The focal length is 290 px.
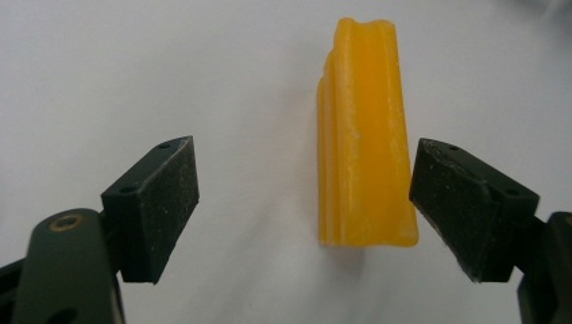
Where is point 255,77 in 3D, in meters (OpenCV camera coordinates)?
(-0.022, -0.061, 0.211)

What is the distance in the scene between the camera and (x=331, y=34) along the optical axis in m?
0.224

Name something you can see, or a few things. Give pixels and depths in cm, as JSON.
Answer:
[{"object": "block", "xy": [364, 135], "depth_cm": 12.9}]

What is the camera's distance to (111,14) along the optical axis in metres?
0.219

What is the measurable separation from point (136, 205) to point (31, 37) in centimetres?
22.7

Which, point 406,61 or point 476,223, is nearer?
point 476,223

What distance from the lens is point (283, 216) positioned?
18.4 cm

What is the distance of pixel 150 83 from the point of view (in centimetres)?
20.5

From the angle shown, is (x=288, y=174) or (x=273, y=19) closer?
(x=288, y=174)

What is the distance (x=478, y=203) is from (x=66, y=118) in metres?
0.233

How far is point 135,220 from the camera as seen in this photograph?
0.071 meters

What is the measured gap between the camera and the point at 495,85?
222 mm

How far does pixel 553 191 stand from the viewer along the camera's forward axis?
0.201 m

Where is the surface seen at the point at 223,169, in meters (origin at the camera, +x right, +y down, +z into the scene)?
(-0.041, 0.005, 0.191)

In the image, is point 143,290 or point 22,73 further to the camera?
point 22,73

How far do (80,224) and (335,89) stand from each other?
12.1 cm

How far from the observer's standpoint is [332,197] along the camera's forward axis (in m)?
0.143

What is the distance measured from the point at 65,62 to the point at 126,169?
9.4cm
